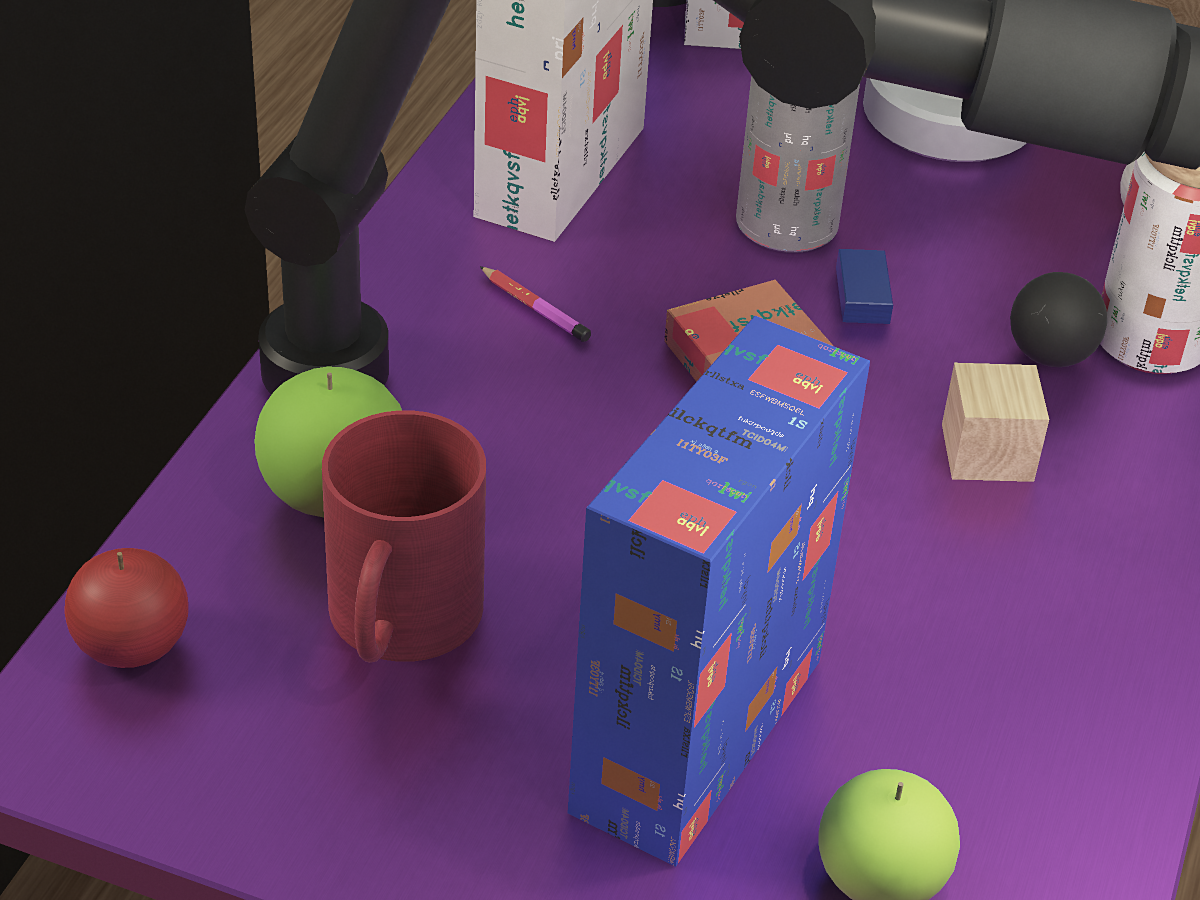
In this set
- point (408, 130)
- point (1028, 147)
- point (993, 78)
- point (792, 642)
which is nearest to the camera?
point (993, 78)

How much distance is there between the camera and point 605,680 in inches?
39.21

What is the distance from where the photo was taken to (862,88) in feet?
5.111

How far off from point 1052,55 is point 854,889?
381 millimetres

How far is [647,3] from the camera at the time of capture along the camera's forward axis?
143.2cm

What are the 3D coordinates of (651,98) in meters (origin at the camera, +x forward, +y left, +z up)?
(1.536, -0.035, 0.242)

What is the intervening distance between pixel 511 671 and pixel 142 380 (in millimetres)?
855

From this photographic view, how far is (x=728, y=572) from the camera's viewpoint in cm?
94.3

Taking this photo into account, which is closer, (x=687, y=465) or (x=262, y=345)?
(x=687, y=465)

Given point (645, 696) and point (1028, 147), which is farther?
point (1028, 147)

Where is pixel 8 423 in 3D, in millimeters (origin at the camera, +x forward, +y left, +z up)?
(1702, 451, 20)

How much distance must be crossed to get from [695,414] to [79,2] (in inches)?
32.79

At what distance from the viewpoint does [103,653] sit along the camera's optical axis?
109.9cm

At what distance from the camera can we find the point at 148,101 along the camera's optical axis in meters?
1.772

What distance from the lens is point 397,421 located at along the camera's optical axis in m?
1.133

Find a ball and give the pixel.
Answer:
(1058, 319)

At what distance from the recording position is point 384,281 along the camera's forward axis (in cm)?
137.1

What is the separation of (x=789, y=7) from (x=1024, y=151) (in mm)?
606
